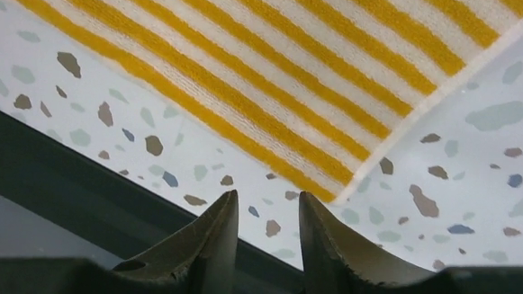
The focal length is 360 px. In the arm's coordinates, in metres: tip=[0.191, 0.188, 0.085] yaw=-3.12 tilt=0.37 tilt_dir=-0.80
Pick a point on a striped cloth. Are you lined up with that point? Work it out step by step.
Striped cloth: at (302, 44)
Spot straight below the gripper: (302, 113)
Error right in the picture ≈ -0.001 m
Error up in the picture ≈ 0.042 m
Picture right, in the arm's axes = (cos(yaw), sin(yaw)) = (cos(-3.12), sin(-3.12)) = (-1.000, -0.022)
Picture up, in the arm's axes = (-sin(yaw), cos(yaw)) = (0.022, -1.000)
Move = error right × picture right + error up × picture up = -0.001 × (-1.000, -0.022) + 0.042 × (0.022, -1.000) = (0.002, -0.042) m
Target = tip + move = (0.191, 0.188) + (0.002, -0.042) = (0.193, 0.146) m
Length of the move = √(0.002² + (-0.042)²) = 0.042 m
Lined up (within 0.02 m)? 0.042 ≥ 0.02, so no
